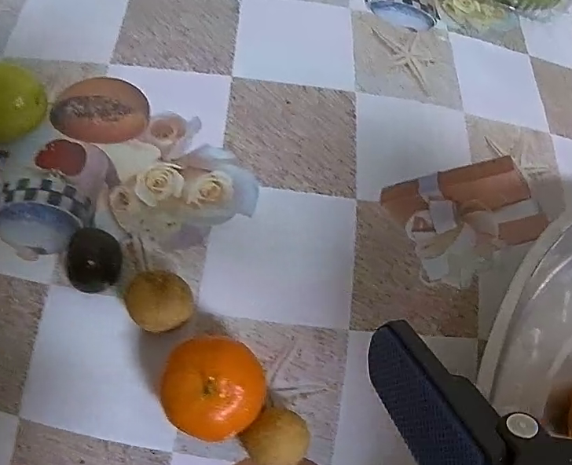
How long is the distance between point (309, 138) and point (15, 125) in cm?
14.5

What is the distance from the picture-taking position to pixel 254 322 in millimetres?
207

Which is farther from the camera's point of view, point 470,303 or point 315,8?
point 315,8

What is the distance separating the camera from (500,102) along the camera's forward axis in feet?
0.890

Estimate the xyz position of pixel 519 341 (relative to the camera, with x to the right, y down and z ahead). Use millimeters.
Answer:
(121, 56, 222)

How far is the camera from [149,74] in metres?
0.240

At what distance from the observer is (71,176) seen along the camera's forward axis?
215mm

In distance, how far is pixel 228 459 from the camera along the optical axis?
186 millimetres

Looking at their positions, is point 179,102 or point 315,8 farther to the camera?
point 315,8

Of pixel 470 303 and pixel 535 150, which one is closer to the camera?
pixel 470 303

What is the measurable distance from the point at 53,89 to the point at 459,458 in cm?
24.7

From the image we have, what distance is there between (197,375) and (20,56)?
20.5 centimetres

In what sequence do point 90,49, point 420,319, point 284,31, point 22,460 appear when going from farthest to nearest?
point 284,31 → point 90,49 → point 420,319 → point 22,460

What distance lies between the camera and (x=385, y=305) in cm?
21.9

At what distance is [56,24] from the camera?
242 mm

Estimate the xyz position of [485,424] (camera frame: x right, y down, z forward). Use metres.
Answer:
(0.040, 0.037, 0.083)

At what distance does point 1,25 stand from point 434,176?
10.51 inches

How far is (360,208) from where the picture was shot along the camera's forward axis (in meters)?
0.232

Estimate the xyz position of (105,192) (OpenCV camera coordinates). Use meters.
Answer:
(-0.084, -0.018, 0.215)

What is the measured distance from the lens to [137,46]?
24.4cm

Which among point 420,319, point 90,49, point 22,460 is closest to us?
point 22,460

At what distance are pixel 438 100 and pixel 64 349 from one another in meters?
0.233

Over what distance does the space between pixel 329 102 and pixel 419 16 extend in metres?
0.101
